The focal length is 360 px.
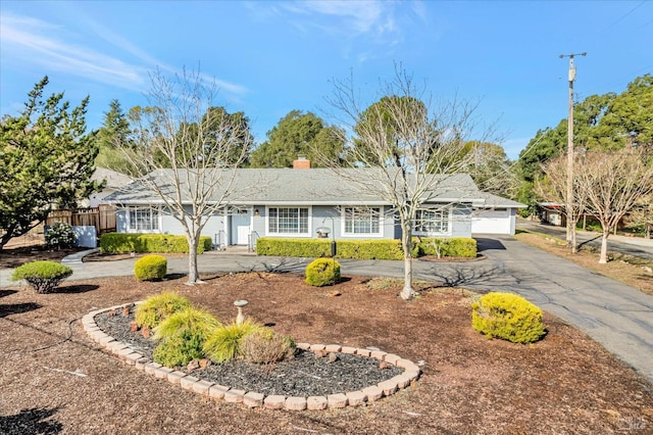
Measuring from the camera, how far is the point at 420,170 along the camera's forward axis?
10.1m

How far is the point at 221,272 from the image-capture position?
1299 cm

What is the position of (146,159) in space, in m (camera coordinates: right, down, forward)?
(-5.57, -1.78, 10.98)

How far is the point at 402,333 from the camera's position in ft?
22.8

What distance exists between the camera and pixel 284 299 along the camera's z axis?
366 inches

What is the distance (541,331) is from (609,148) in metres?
32.0

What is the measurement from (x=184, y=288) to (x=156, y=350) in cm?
526

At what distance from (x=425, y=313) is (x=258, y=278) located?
19.2 feet

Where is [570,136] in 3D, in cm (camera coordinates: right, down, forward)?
(1412, -469, 2053)

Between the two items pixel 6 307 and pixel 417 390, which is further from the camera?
pixel 6 307

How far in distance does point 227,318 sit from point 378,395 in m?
4.26

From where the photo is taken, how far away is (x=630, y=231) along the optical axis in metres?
29.7

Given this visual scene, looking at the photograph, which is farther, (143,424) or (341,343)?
(341,343)

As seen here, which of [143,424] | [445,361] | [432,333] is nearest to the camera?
[143,424]

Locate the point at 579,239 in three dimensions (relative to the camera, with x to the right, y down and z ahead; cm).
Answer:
(1782, 155, 2508)

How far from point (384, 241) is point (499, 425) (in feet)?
40.9

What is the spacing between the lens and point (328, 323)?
24.7 ft

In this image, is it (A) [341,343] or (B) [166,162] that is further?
(B) [166,162]

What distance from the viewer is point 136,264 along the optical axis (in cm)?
1130

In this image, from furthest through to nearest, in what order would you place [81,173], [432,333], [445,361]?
[81,173] > [432,333] > [445,361]

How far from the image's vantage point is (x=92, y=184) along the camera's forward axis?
1867cm

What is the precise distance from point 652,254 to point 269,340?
22.2 meters

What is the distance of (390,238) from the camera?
58.3 feet
